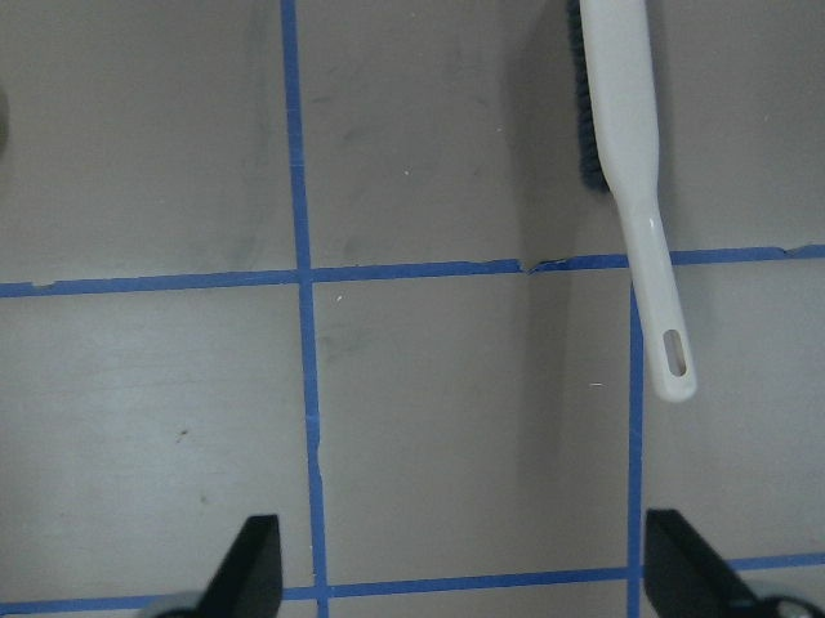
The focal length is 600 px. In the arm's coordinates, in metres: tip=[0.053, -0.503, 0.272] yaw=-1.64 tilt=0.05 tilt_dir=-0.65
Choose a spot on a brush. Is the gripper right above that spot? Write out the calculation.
Brush: pixel (625, 155)
Going straight down, the gripper lands at: (424, 369)
Offset right in the image: about 0.125 m
Offset up in the image: about 0.139 m
Image right, in the arm's axes = (cos(yaw), sin(yaw)) = (cos(-1.64), sin(-1.64)) = (-0.069, -0.998)
Image up, in the arm's axes = (-sin(yaw), cos(yaw)) = (0.998, -0.069)
Move = offset right * image right + offset up * image up = 0.125 * (-0.069, -0.998) + 0.139 * (0.998, -0.069) = (0.130, -0.134) m
Goal = tip + move = (0.053, -0.503) + (0.130, -0.134) = (0.183, -0.637) m
Distance to move = sqrt(0.130^2 + (-0.134)^2) = 0.187 m
Lined up (within 0.02 m)? 0.187 >= 0.02, so no
